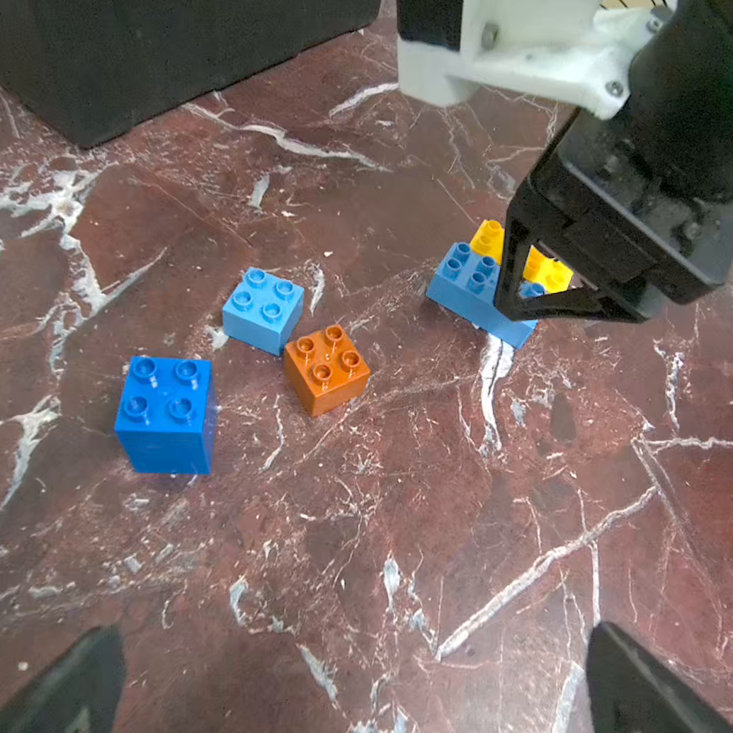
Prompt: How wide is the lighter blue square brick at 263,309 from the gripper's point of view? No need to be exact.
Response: 0.04 metres

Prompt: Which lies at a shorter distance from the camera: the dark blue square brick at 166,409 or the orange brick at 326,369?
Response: the dark blue square brick

